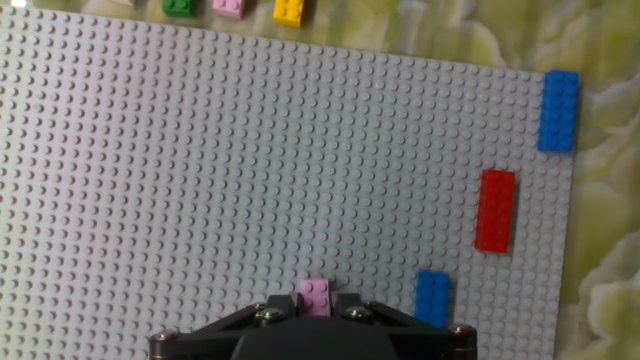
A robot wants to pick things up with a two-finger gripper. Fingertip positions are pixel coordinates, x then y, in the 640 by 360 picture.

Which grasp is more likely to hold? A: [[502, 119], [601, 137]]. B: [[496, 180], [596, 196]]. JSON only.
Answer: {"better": "A", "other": "misses"}

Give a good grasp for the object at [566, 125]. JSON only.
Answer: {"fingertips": [[521, 110], [585, 117]]}

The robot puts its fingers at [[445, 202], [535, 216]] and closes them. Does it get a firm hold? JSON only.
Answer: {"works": true}

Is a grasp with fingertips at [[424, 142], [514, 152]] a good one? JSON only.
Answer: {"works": false, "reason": "misses"}

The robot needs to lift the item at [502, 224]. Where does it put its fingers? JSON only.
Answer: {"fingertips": [[458, 206], [523, 214]]}

